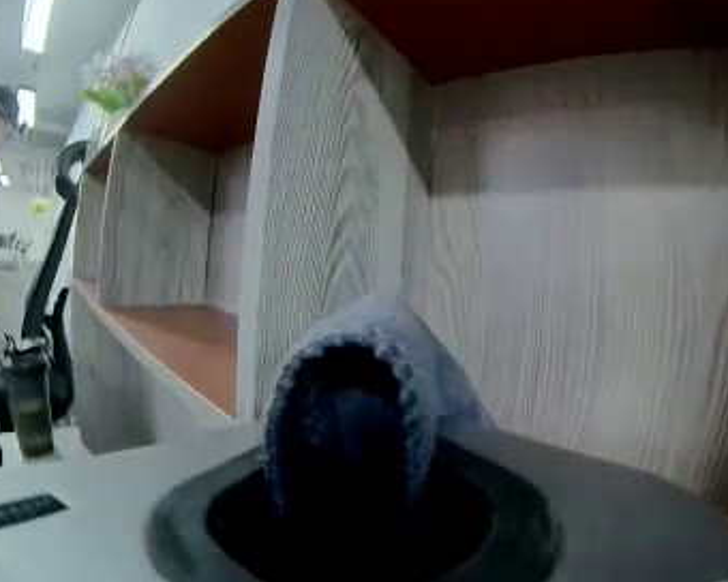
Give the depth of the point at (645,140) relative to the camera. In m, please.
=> Roughly 0.131 meters
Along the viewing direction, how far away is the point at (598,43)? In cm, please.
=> Roughly 12.8 centimeters
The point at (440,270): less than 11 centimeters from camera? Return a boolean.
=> False
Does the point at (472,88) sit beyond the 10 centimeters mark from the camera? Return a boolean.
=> True
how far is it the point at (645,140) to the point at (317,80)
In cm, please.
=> Roughly 17.7 centimeters
